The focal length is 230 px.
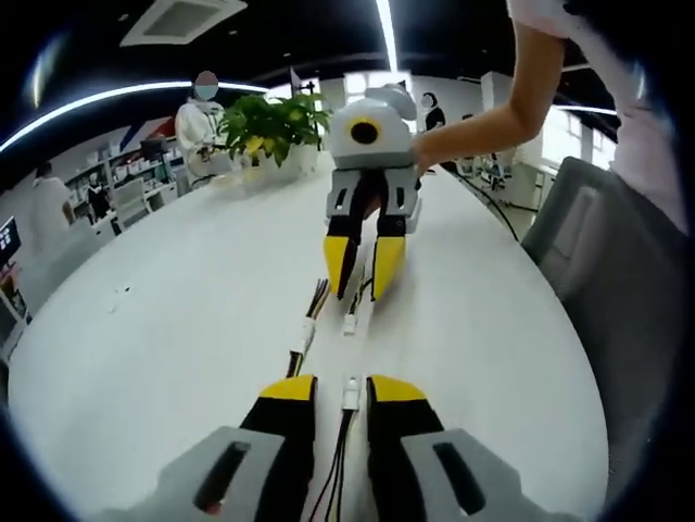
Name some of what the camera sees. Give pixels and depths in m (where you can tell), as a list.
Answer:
- spare cable (307, 326)
- white counter (163, 326): 0.185 m

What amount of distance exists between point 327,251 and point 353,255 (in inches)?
0.88

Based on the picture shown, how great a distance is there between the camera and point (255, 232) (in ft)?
1.21

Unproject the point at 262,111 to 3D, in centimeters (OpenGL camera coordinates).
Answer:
(-23.6, 44.9, -50.5)

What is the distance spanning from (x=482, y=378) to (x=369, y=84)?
5.58 meters

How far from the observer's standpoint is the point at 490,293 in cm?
20.0

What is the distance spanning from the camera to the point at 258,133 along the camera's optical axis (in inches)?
20.80

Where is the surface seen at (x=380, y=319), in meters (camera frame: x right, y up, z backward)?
(0.030, -0.041, -0.188)

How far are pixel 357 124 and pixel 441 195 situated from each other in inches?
15.00

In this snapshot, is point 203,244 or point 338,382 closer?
point 338,382

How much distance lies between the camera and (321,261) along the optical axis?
271mm

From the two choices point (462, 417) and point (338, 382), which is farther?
point (338, 382)

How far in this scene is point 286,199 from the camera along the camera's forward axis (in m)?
0.52

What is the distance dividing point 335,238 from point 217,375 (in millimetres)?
146

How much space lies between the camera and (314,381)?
0.334ft

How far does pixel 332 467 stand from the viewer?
0.09 metres

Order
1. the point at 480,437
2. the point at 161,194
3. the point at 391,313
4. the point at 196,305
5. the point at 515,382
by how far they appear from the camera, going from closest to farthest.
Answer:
1. the point at 480,437
2. the point at 515,382
3. the point at 391,313
4. the point at 196,305
5. the point at 161,194

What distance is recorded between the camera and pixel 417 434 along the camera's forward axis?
0.201 ft
